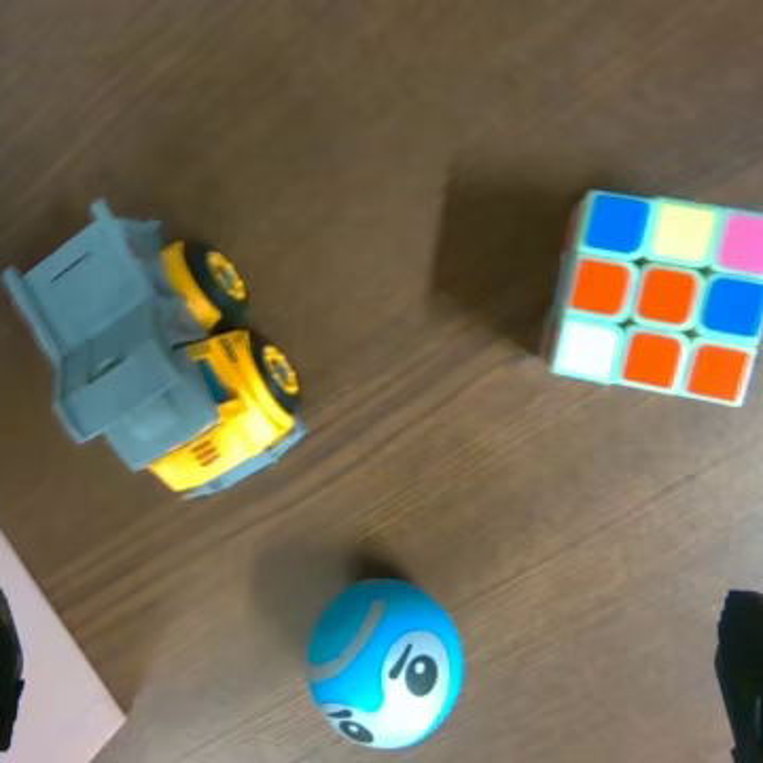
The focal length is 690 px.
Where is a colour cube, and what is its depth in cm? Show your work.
Pixel: (664, 295)
Endpoints: (649, 389), (681, 201)
Span in pixels = sqrt((681 - 649)^2 + (389 - 201)^2) = 191 px
True span: about 5.5 cm
Depth = focal length * true span / span in pixels = 690 * 5.5 / 191 = 19.9 cm
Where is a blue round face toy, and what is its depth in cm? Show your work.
Pixel: (386, 653)
Endpoints: (308, 664), (463, 664)
Span in pixels = 463 - 308 = 155 px
True span: about 5.5 cm
Depth = focal length * true span / span in pixels = 690 * 5.5 / 155 = 24.5 cm
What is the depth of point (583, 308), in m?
0.206
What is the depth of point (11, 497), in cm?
32.0
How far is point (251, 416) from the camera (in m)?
0.245
